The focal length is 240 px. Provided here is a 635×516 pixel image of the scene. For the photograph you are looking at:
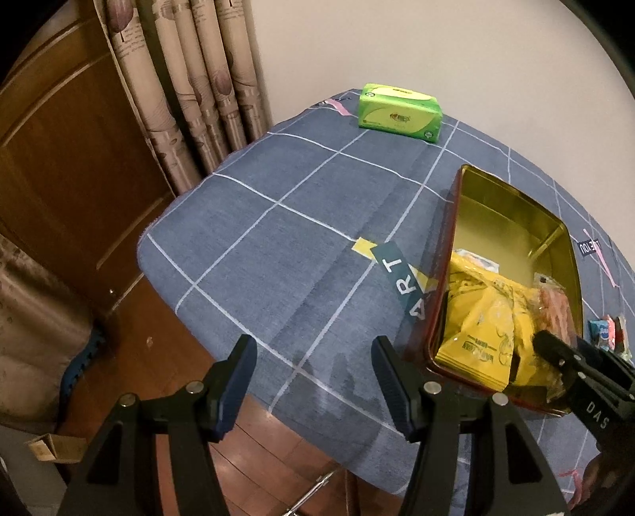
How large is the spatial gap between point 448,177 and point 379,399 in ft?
0.95

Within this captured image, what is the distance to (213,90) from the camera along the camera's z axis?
530mm

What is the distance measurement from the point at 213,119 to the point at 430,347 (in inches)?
31.20

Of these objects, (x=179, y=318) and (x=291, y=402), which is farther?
(x=179, y=318)

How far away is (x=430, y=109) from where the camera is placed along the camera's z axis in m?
0.28

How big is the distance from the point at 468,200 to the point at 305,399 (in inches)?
11.54

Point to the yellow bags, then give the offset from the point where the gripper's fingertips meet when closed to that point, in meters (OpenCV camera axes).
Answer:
(480, 334), offset (0.113, 0.006, 0.002)

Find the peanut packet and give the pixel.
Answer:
[556,306]

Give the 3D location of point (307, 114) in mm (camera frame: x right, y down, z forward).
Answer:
(-10, -295, 382)

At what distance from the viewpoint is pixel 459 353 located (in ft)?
0.42

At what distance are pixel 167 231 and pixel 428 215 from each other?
306mm

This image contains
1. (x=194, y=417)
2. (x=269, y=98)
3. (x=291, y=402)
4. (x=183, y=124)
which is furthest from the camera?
(x=269, y=98)

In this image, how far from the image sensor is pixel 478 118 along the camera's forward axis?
348 millimetres

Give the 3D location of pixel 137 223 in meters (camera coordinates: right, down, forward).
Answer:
(-0.662, -0.189, 0.729)

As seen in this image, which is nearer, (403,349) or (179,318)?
(403,349)

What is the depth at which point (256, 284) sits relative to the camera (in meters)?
0.21

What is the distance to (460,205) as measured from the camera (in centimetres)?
25.2

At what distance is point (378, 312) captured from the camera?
0.636ft

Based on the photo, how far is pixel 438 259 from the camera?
191mm

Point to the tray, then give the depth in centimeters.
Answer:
[500, 210], 24.0 centimeters
